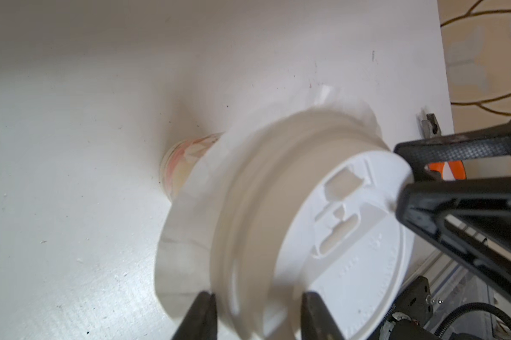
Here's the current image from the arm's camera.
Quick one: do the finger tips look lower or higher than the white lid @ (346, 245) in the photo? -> lower
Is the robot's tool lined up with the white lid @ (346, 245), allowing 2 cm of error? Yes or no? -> no
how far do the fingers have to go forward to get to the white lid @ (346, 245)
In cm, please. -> around 1.7 cm
